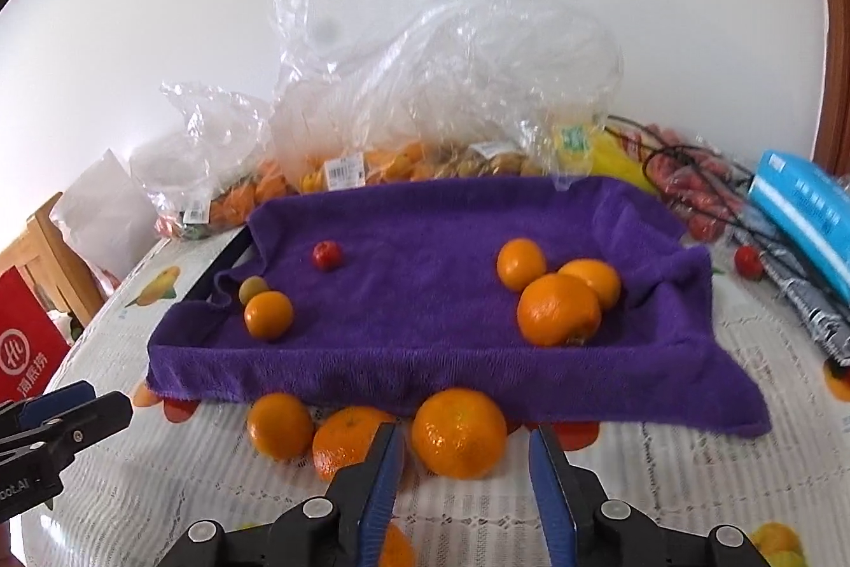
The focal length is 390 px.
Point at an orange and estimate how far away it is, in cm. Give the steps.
Position in the image: (458, 431)
Edges: (413, 424), (505, 442)
Size in pixels = sqrt((505 - 413)^2 + (442 - 424)^2) = 94 px
Actual size ≈ 4.0 cm
Depth = focal length * actual size / size in pixels = 390 * 4.0 / 94 = 16.6 cm
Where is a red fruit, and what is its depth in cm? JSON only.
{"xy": [327, 256], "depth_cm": 28.4}
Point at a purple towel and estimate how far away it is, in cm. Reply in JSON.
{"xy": [416, 317], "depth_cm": 24.5}
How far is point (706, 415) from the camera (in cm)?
16.9
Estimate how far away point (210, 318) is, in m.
0.252
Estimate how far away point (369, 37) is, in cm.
25.2
